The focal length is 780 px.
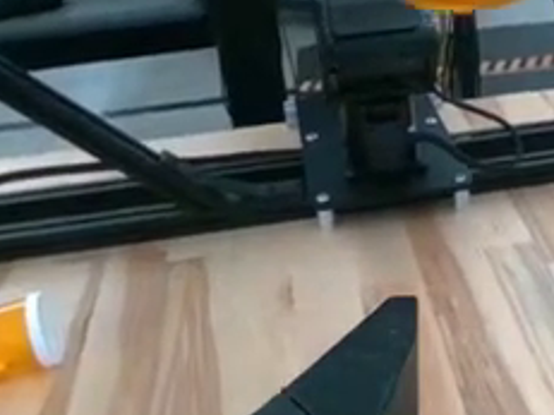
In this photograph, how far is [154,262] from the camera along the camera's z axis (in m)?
0.592

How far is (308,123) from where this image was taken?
0.707 metres

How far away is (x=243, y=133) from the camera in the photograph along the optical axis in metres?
0.759

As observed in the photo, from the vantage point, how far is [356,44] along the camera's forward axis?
53.9 centimetres

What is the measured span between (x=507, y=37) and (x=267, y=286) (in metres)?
2.842

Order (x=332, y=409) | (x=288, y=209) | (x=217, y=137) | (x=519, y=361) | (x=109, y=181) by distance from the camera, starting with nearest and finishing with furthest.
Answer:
(x=332, y=409) < (x=519, y=361) < (x=288, y=209) < (x=109, y=181) < (x=217, y=137)

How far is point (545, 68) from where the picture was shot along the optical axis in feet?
9.135

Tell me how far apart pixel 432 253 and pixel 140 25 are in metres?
0.519

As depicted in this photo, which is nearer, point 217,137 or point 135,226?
point 135,226

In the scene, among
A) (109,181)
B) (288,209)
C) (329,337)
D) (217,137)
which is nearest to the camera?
(329,337)

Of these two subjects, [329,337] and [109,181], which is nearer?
[329,337]

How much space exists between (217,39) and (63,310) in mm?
493

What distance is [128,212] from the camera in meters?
0.625

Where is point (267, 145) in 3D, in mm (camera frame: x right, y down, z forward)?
(-6, -58, 729)

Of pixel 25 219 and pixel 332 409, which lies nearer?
pixel 332 409

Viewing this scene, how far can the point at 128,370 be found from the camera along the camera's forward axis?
0.496 metres

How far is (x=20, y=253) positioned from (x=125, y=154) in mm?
114

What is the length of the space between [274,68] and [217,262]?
46.4 centimetres

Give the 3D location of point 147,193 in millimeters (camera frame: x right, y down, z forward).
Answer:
(-99, -12, 643)

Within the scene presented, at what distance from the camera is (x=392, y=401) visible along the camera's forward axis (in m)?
0.074

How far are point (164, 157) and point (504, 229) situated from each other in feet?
0.844

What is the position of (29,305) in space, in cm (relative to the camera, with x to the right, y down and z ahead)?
(-14.2, 5.8, 49.2)

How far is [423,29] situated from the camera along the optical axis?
0.533 metres
